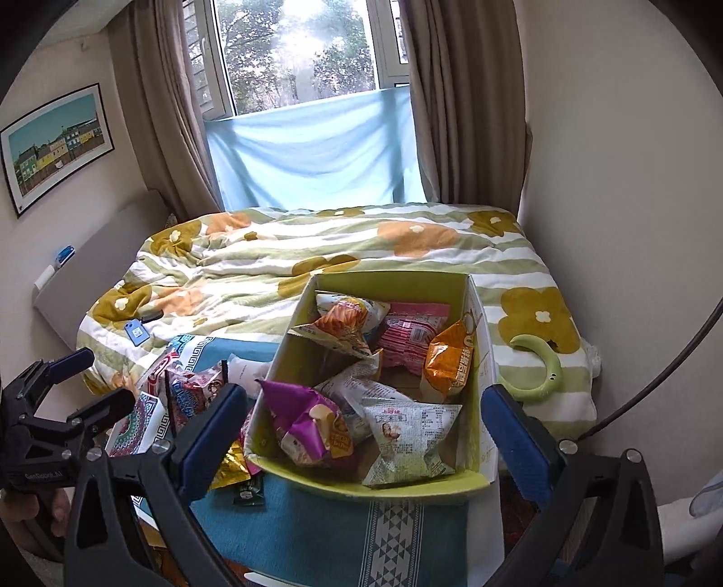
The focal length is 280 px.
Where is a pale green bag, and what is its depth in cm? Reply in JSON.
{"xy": [406, 438], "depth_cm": 26.0}
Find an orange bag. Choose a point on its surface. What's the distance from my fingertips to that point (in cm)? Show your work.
Where the fingertips would meet: at (366, 384), depth: about 12.9 cm
Orange bag: at (447, 361), depth: about 31.8 cm
Forward = object depth - fingertip depth = 31.8 - 12.9 = 18.9 cm
Right of the fingertips: about 9.9 cm
Down from the fingertips: about 2.7 cm
Straight-line distance = sqrt(forward^2 + right^2 + down^2) = sqrt(18.9^2 + 9.9^2 + 2.7^2) = 21.5 cm
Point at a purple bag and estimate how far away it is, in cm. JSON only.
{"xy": [307, 425], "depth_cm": 24.8}
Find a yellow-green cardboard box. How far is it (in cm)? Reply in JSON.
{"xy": [475, 483], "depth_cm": 19.3}
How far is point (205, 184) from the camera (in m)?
1.27
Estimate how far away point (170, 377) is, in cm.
36.2
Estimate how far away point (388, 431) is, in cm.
26.9
